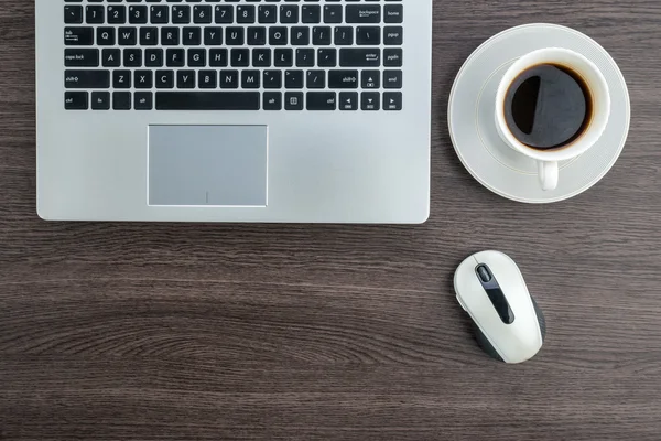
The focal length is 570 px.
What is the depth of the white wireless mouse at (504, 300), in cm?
56.9
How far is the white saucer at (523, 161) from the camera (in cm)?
56.9
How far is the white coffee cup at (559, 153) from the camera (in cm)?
51.5
